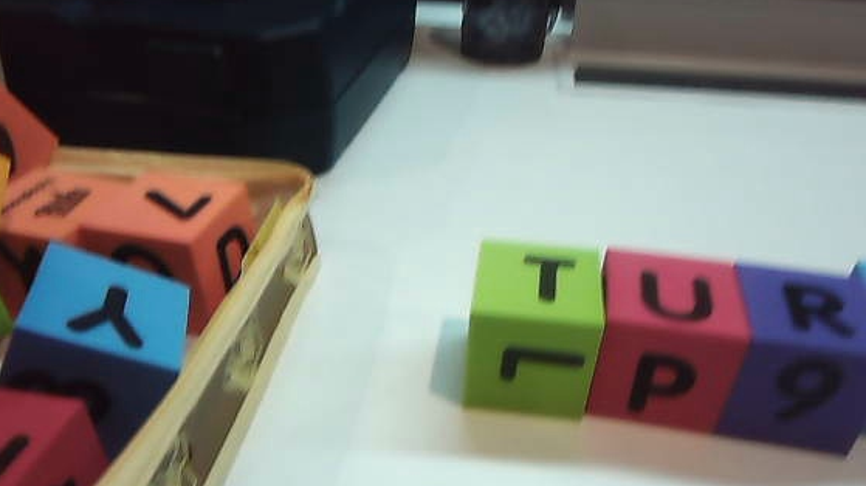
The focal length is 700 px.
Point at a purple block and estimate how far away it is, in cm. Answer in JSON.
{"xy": [821, 358], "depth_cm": 24.7}
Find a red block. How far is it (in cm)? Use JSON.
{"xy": [677, 335], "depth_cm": 25.2}
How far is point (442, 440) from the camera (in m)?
0.274
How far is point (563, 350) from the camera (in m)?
0.261
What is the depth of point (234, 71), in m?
0.388
